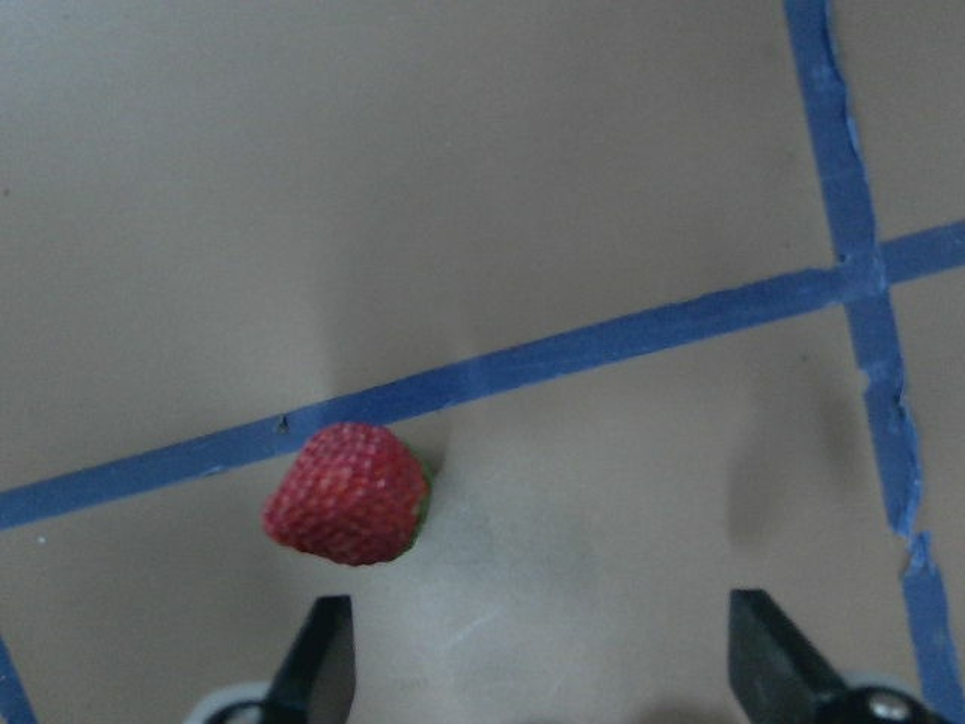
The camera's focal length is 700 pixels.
The estimated depth of the red strawberry seen at (350, 504) from the camera is 15.4 centimeters.
Going by the hand-eye camera, the hand must shift toward the red strawberry seen at (350, 504) up.
To be in line with the red strawberry seen at (350, 504), the fingertips should slide 4.2 centimeters left.
